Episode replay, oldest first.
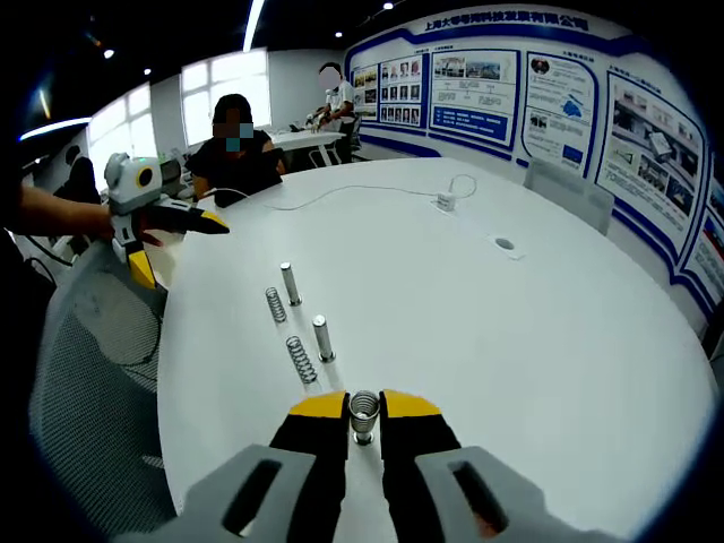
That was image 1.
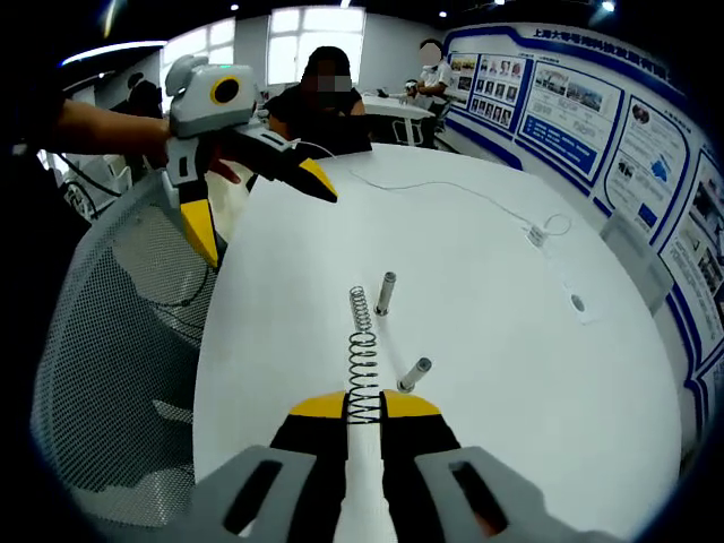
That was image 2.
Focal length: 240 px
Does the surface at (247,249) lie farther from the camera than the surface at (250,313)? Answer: Yep.
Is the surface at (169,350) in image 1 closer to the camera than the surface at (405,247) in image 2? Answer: Yep.
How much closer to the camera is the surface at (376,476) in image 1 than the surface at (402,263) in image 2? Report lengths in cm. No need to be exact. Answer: 19 cm.
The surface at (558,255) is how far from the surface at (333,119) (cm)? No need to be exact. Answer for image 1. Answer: 258 cm.
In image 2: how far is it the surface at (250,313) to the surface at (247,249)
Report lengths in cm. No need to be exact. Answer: 11 cm.
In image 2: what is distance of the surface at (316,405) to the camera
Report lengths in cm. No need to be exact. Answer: 9 cm.
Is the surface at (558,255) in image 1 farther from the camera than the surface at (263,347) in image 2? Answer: Yep.
